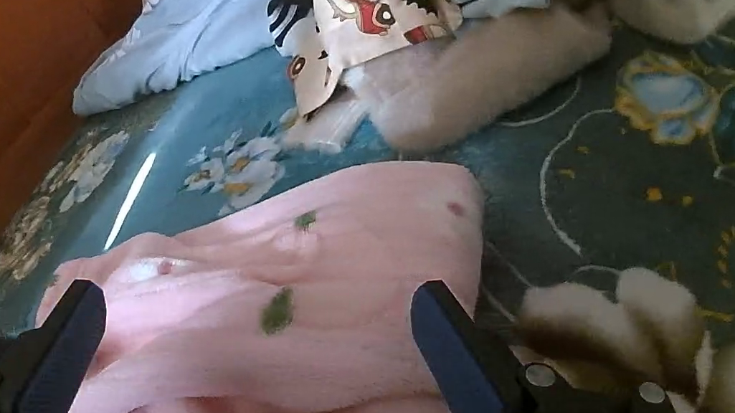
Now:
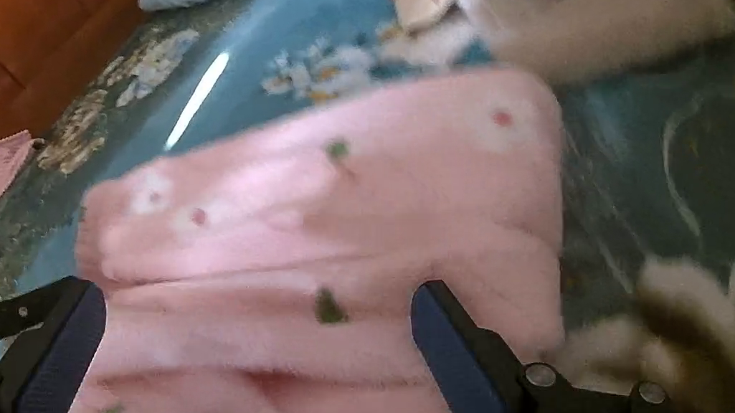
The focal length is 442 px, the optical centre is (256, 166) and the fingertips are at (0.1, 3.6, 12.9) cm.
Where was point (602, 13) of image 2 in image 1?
[470, 69]
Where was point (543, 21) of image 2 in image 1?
[423, 86]
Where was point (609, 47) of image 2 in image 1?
[480, 100]
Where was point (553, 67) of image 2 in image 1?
[434, 129]
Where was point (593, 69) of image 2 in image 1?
[469, 124]
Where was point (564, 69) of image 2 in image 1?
[445, 129]
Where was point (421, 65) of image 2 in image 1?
[318, 147]
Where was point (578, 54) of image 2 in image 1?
[454, 112]
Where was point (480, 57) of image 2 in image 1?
[369, 132]
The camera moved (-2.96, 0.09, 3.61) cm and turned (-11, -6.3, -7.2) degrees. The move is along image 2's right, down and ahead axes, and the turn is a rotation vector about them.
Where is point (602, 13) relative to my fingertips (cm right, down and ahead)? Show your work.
Match in image 1: (470, 69)
Lens distortion: too large to triangulate
Depth by eye ~ 18.6 cm
Right of the camera ~ 20.2 cm
Down from the camera ~ -9.0 cm
Offset = (right, down, depth) - fingertips = (20.2, -9.0, 18.6) - (0.1, 3.6, 12.9) = (20.1, -12.6, 5.7) cm
Is that point where the fingertips would close? no
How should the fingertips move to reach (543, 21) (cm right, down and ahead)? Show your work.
Match in image 1: (423, 86)
Lens distortion: too large to triangulate
Depth by eye ~ 22.7 cm
Right of the camera ~ 18.3 cm
Down from the camera ~ -9.3 cm
Offset = (right, down, depth) - fingertips = (18.3, -9.3, 22.7) - (0.1, 3.6, 12.9) = (18.2, -12.9, 9.8) cm
Is that point where the fingertips would close? no
